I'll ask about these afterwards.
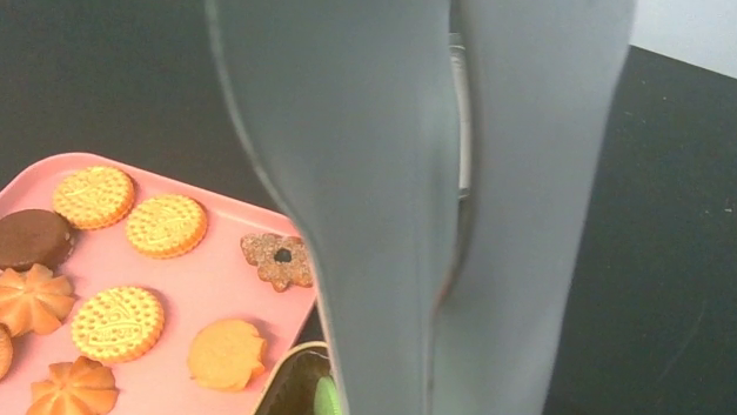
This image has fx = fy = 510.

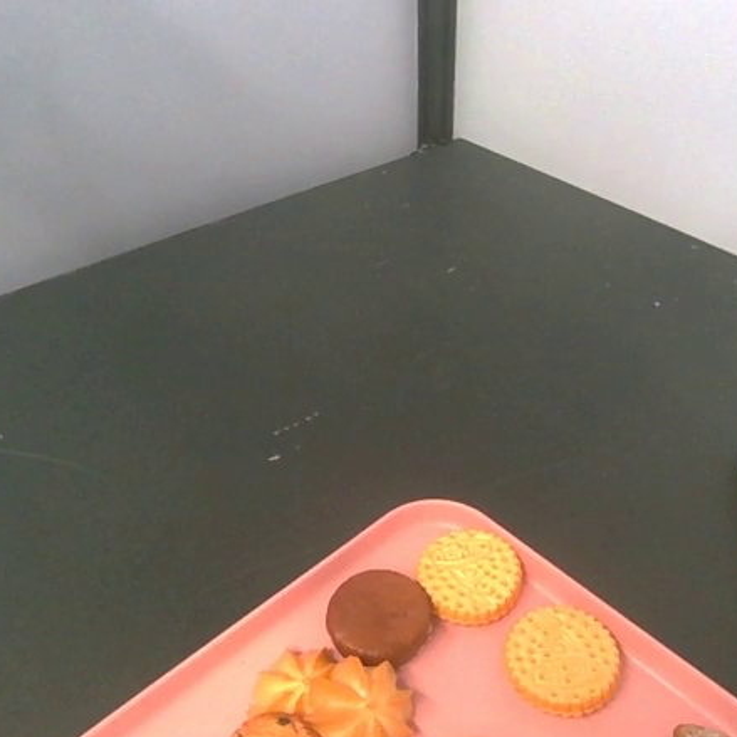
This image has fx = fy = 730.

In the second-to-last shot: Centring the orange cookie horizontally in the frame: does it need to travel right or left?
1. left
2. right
2. right
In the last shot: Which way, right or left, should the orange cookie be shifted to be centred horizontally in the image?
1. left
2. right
1. left
